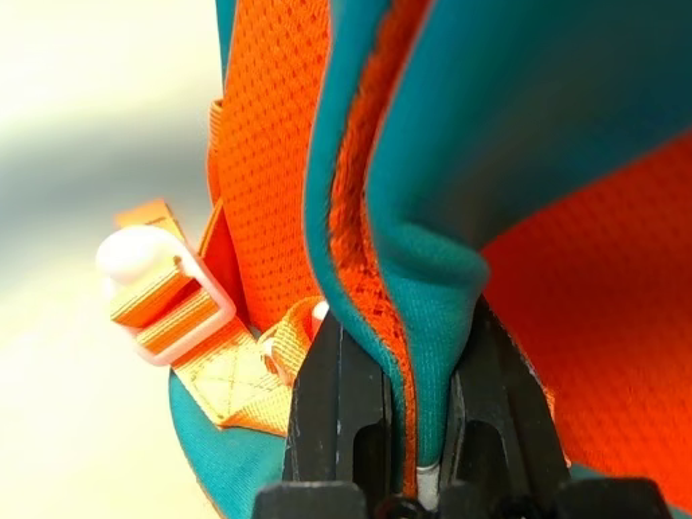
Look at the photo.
Operator: What's the length of the vector from the white plastic buckle located at (137,254) to the backpack located at (410,176)? Answer in centimeters. Round it.
Robot: Approximately 9 cm.
Operator: Does the white plastic buckle located at (137,254) fall at a range of less than 20 cm from the camera? Reply YES or NO.
Robot: YES.
Operator: Guess how far the surface at (151,288) is from the lens. Answer in centimeters. Round it.
Robot: Approximately 13 cm.
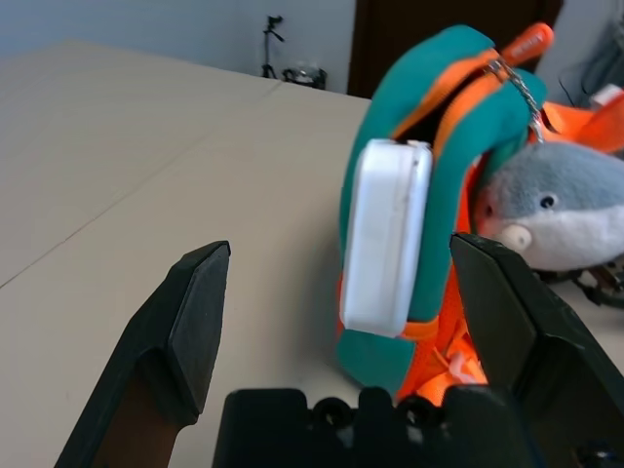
Operator: What's the length of the vector from the surface at (245,380) to the surface at (387,430)? Answer in centimeters. Round it.
Robot: Approximately 27 cm.
Operator: Does the surface at (257,401) fall at a range of less than 10 cm from the camera? Reply YES or NO.
Robot: YES.
Operator: Guess how far the surface at (178,322) is from the lens. Answer in centimeters. Round it.
Robot: Approximately 8 cm.
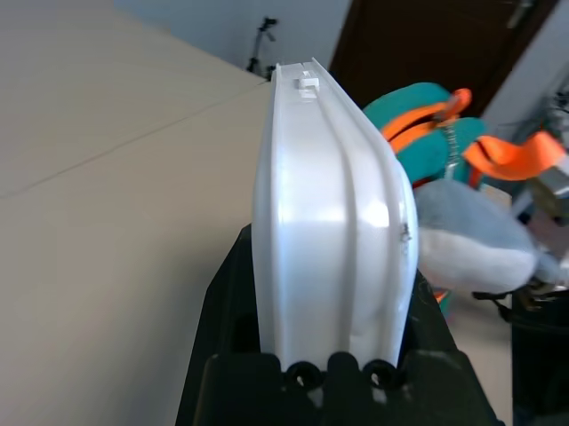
Operator: What's the length of the vector from the surface at (284,326) to the pencil case located at (329,204)? Answer in centimeters. Round it.
Robot: Approximately 3 cm.
Operator: Does the surface at (308,347) fall at a range of less than 5 cm from the camera? Reply YES or NO.
Robot: NO.
Operator: Guess how far the pencil case located at (329,204) is from the lens. Answer in centimeters. Round it.
Robot: Approximately 7 cm.
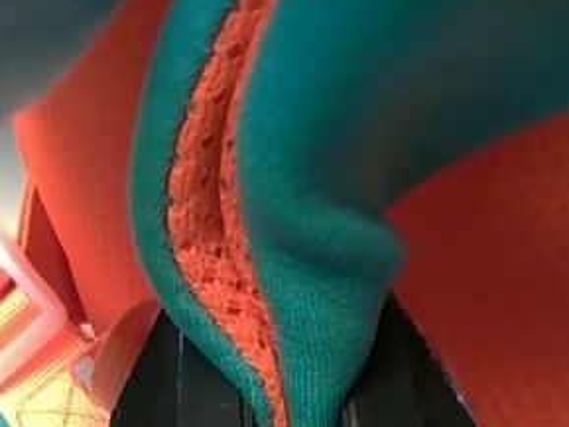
Operator: What's the length of the vector from the surface at (418,374) to the surface at (199,115)? Answer in centimeters. Round it.
Robot: Approximately 4 cm.
Operator: Does the surface at (178,189) fall at a range of less than 3 cm from the camera? Reply YES or NO.
Robot: NO.
Operator: Guess how far the surface at (193,258) is from the lens. Answer in centimeters. Round it.
Robot: Approximately 9 cm.
